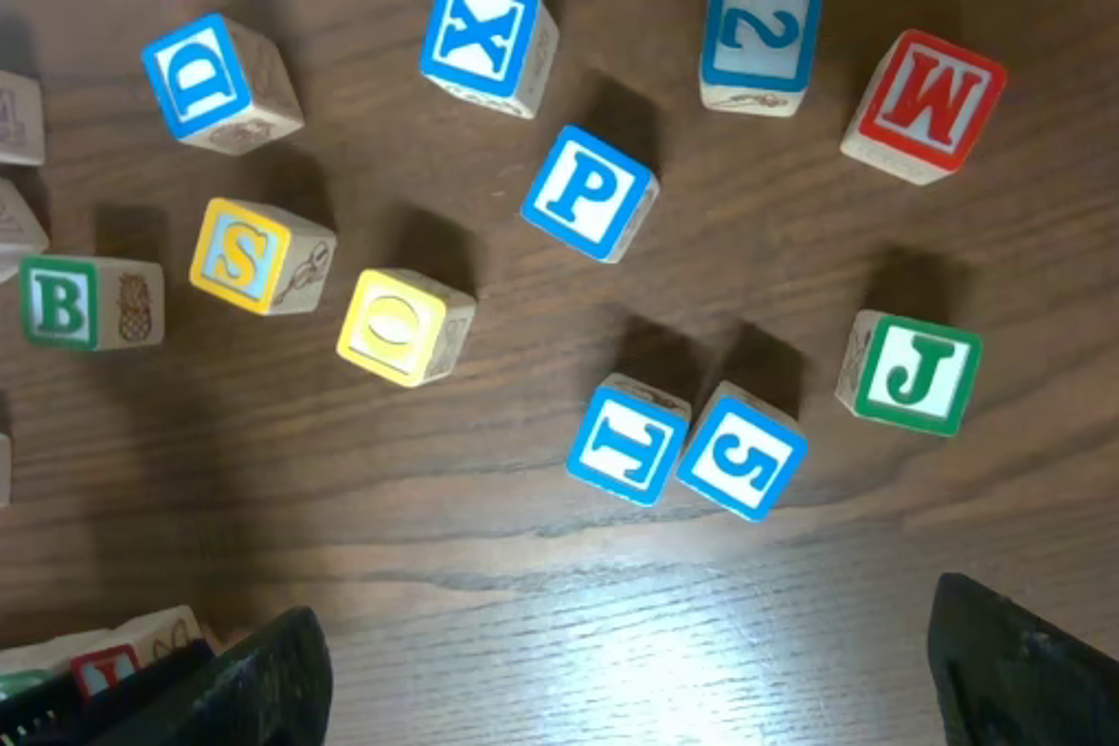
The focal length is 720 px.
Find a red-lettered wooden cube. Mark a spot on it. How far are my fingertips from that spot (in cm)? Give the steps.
Where the fingertips would meet: pixel (605, 652), depth ≈ 9.5 cm
Red-lettered wooden cube: pixel (937, 86), depth ≈ 18.9 cm
Ahead = object depth − fingertip depth = 18.9 − 9.5 = 9.4 cm
Right of the fingertips ≈ 8.9 cm
Down from the fingertips ≈ -11.6 cm
Total distance = √(ahead² + right² + down²) = √(9.4² + 8.9² + (-11.6)²) = 17.4 cm
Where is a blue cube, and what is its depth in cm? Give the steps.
Position in the image: (593, 196)
Edges: (543, 168), (640, 224)
Size in pixels = √((640 − 543)² + (224 − 168)²) = 112 px
True size ≈ 3.3 cm
Depth = focal length × true size ÷ size in pixels = 720 × 3.3 ÷ 112 = 21.2 cm
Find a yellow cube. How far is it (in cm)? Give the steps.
Position in the image: (266, 251)
Edges: (249, 311), (276, 209)
Size in pixels = √((276 − 249)² + (311 − 209)²) = 106 px
True size ≈ 3.4 cm
Depth = focal length × true size ÷ size in pixels = 720 × 3.4 ÷ 106 = 23.1 cm
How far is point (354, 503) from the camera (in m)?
0.268
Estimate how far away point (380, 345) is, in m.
0.225
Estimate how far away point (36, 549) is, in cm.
29.3
